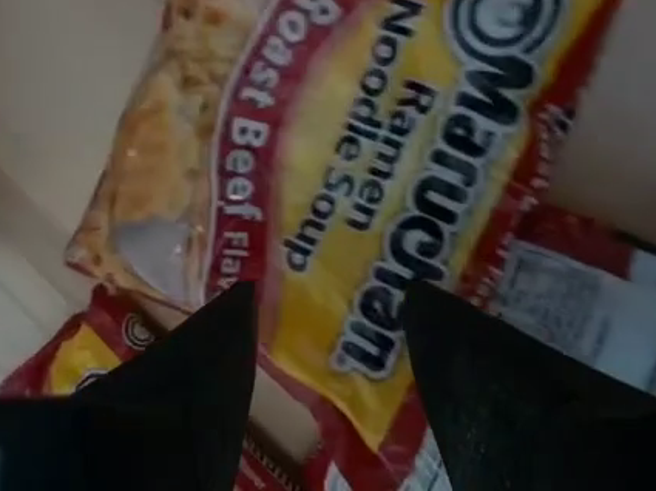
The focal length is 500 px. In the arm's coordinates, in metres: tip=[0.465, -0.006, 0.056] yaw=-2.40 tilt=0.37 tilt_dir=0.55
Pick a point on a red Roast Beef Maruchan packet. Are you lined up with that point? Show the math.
Red Roast Beef Maruchan packet: pixel (371, 167)
Where the gripper would land: (356, 283)
Error right in the picture: about 0.001 m
Error up in the picture: about 0.028 m
Picture right, in the arm's axes = (cos(yaw), sin(yaw)) = (cos(-2.40), sin(-2.40)) = (-0.737, -0.675)
Picture up, in the arm's axes = (-sin(yaw), cos(yaw)) = (0.675, -0.737)
Move = error right * picture right + error up * picture up = 0.001 * (-0.737, -0.675) + 0.028 * (0.675, -0.737) = (0.018, -0.021) m
Target = tip + move = (0.465, -0.006) + (0.018, -0.021) = (0.483, -0.027) m
Length of the move = sqrt(0.018^2 + (-0.021)^2) = 0.028 m
Lined up (within 0.02 m)? 0.028 >= 0.02, so no
